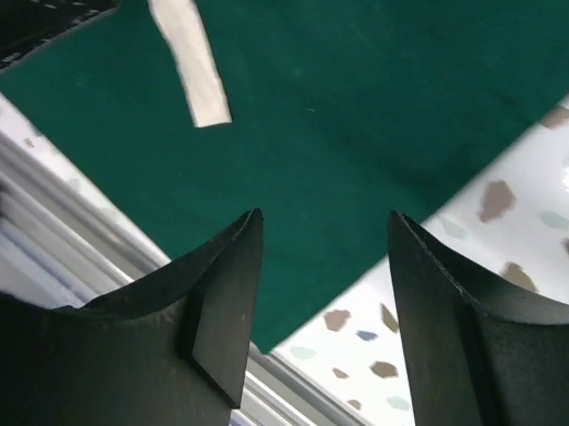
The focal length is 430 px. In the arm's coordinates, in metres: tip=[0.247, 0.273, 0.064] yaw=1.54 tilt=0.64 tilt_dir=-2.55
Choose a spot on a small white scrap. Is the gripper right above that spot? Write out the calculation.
Small white scrap: pixel (171, 6)
Going straight down, the gripper lands at: (370, 171)
Error right in the picture ≈ -0.100 m
Error up in the picture ≈ 0.069 m
Picture right, in the arm's axes = (cos(yaw), sin(yaw)) = (cos(1.54), sin(1.54)) = (0.031, 1.000)
Picture up, in the arm's axes = (-sin(yaw), cos(yaw)) = (-1.000, 0.031)
Move = error right · picture right + error up · picture up = -0.100 · (0.031, 1.000) + 0.069 · (-1.000, 0.031) = (-0.072, -0.098) m
Target = tip + move = (0.247, 0.273) + (-0.072, -0.098) = (0.175, 0.175) m
Distance to move = √((-0.072)² + (-0.098)²) = 0.122 m
Lined up (within 0.02 m)? 0.122 ≥ 0.02, so no
